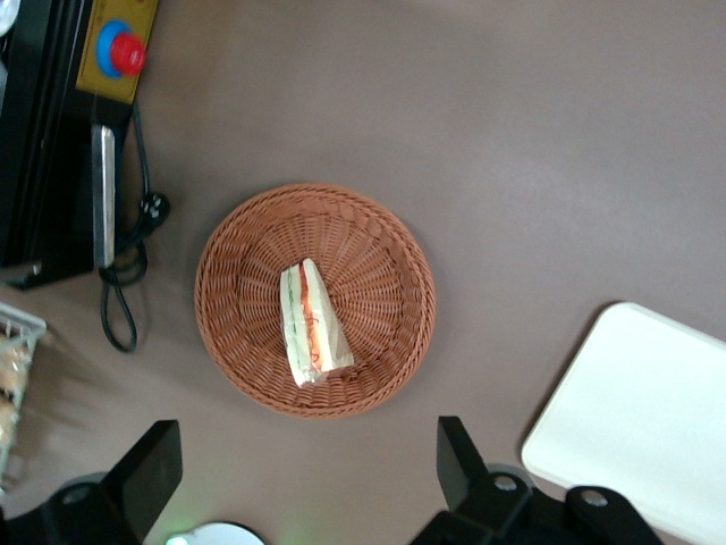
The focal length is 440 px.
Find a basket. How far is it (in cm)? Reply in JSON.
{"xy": [227, 341], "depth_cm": 56.5}
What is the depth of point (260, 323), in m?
0.583
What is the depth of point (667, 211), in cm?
52.3
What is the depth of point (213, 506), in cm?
67.0
